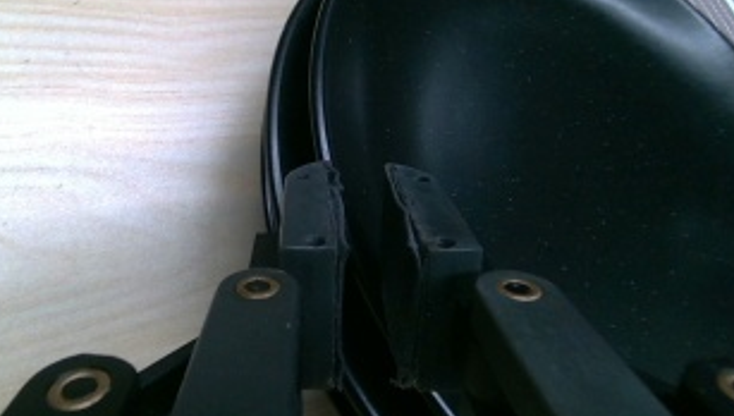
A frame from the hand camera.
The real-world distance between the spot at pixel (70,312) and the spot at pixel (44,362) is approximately 12 mm.
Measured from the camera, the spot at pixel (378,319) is 99 mm away.
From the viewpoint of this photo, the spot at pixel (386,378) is 96 mm away.
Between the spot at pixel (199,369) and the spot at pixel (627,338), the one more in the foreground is the spot at pixel (199,369).
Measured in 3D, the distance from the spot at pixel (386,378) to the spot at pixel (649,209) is 146 mm.
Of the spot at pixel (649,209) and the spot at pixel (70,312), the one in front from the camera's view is the spot at pixel (70,312).
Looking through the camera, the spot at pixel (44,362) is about 114 mm away.
